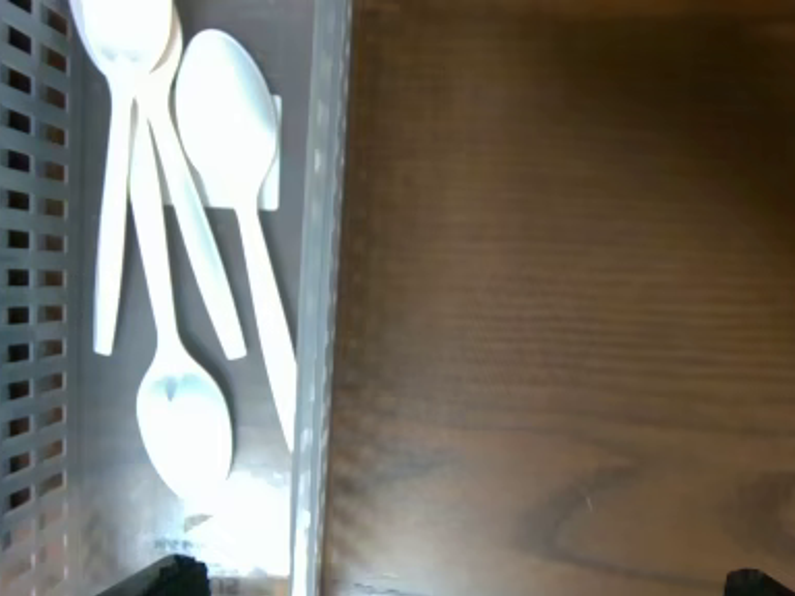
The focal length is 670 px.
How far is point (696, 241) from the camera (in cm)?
27.7
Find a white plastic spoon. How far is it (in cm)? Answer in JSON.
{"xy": [123, 42], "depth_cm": 24.7}
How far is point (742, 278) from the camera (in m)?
0.280
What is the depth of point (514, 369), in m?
0.282
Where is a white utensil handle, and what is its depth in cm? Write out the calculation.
Pixel: (274, 338)
Edge pixels: (248, 202), (293, 429)
Apparent span = √((293 − 248)² + (429 − 202)²) = 231 px
Real span ≈ 9.3 cm
Depth = focal length × real span ÷ apparent span = 670 × 9.3 ÷ 231 = 27.0 cm
